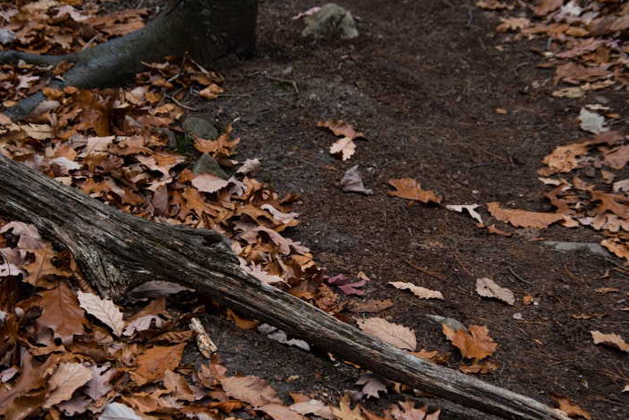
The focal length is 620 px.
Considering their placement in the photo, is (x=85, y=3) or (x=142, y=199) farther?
(x=85, y=3)

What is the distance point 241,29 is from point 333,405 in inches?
142

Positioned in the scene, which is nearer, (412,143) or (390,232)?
(390,232)

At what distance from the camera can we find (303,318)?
3010 millimetres

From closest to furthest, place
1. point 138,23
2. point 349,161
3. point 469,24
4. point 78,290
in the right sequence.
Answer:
1. point 78,290
2. point 349,161
3. point 138,23
4. point 469,24

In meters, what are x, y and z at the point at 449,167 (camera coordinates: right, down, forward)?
(1.05, -0.33, 4.92)

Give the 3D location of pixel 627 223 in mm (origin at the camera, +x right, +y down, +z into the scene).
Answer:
(2093, 97, 4291)

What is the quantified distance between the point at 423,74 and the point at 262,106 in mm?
1740

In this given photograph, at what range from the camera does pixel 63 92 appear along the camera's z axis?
181 inches

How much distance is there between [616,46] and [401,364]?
178 inches

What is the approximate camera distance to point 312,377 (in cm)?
303

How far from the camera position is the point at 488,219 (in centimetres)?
446

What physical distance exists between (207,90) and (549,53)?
3.42 m

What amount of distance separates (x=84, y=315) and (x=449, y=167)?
3.06 meters

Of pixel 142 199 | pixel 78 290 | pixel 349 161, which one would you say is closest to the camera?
pixel 78 290

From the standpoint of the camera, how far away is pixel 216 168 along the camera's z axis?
4.28 meters

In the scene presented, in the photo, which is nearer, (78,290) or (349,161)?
(78,290)

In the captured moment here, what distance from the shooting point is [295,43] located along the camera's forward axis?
19.6ft

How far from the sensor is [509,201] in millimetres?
4639

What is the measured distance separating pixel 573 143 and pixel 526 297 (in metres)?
1.90

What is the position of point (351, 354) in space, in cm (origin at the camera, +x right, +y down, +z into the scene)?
(18, 70, 300)

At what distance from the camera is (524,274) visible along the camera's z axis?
3.98 meters

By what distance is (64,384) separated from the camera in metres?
2.58
